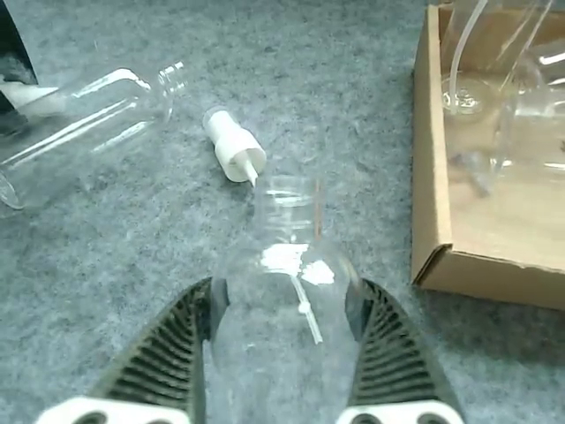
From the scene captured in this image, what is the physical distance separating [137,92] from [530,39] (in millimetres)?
223

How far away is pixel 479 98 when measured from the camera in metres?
0.234

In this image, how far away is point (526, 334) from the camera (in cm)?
16.9

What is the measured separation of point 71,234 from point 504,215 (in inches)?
8.40

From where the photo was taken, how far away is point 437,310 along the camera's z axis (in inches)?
6.89

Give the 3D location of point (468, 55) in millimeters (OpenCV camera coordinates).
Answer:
(102, -91, 232)

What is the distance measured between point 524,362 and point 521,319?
0.018 meters

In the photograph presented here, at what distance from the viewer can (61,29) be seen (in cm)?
28.1

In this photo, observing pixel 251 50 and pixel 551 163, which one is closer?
pixel 551 163

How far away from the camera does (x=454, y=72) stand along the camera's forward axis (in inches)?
8.67

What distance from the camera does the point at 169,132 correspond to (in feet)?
0.754

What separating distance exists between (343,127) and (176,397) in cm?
18.1

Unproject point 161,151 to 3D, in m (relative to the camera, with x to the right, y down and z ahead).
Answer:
(-0.074, -0.034, 0.223)

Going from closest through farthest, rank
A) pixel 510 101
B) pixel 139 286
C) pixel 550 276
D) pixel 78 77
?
pixel 550 276
pixel 139 286
pixel 510 101
pixel 78 77

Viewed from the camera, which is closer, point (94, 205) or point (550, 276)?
point (550, 276)

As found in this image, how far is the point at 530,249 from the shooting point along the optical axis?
18.7cm

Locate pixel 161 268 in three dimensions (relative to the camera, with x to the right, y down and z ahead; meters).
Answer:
(-0.062, 0.027, 0.187)

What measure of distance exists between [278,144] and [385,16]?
5.33 inches

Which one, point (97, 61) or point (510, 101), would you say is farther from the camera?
point (97, 61)

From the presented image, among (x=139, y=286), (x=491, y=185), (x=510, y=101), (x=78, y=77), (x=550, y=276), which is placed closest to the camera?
(x=550, y=276)

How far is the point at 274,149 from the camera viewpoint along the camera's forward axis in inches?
8.73

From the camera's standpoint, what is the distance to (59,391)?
0.161 m

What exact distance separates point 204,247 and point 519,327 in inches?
5.71
